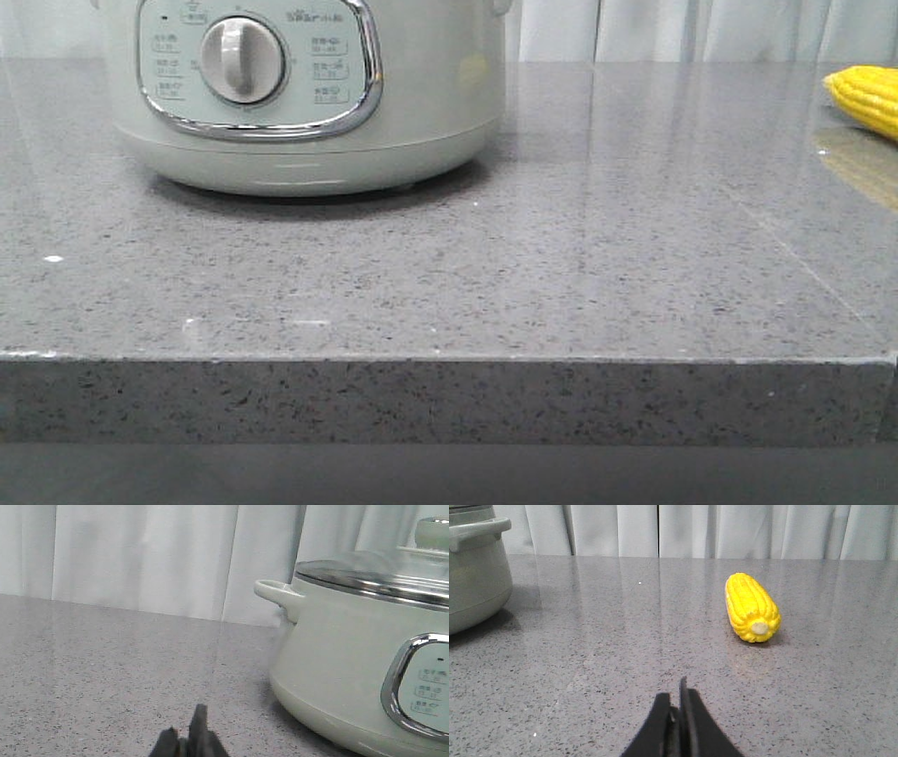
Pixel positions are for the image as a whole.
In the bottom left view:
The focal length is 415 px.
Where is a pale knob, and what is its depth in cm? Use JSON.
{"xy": [440, 533], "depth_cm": 35.0}
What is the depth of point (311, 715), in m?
0.343
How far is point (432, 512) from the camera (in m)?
0.711
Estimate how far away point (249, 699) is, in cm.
43.6
